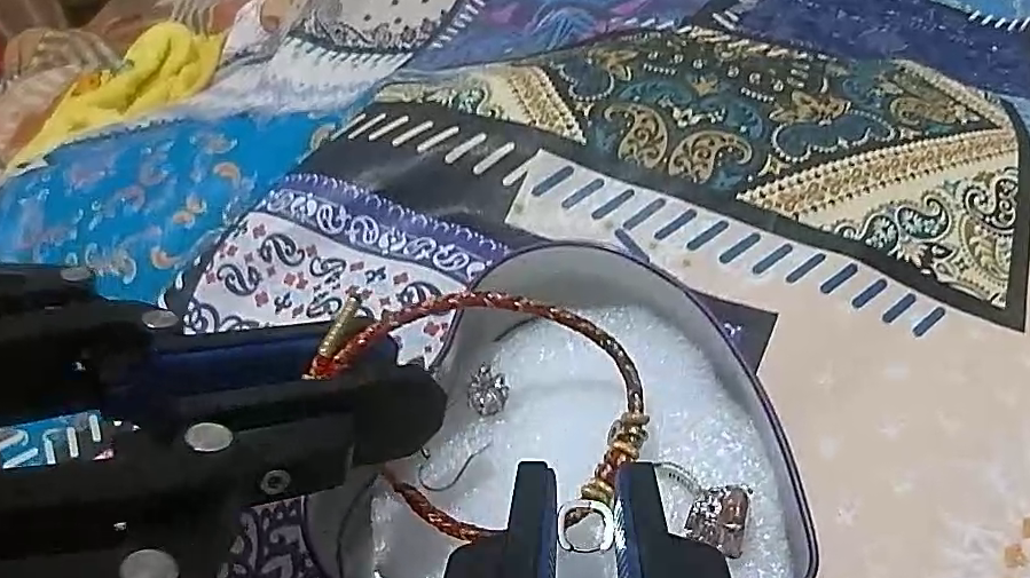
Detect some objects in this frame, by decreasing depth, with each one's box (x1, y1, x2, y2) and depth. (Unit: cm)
- silver earring: [465, 363, 510, 418], 15.6 cm
- silver earring: [655, 461, 752, 559], 13.1 cm

